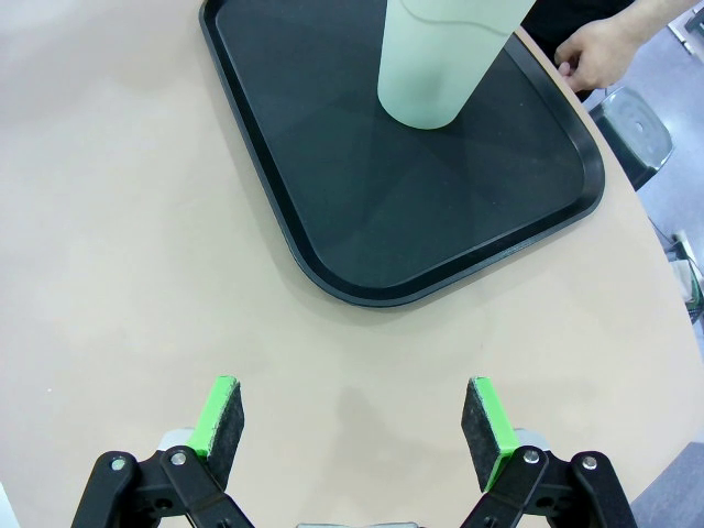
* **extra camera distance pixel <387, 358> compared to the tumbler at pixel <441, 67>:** 0.037 meters.
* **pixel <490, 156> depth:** 0.285 meters.
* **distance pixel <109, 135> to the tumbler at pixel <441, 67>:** 0.259 meters.
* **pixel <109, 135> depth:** 0.270 meters.
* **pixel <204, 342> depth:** 0.241 meters.
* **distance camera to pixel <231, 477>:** 0.223 meters.
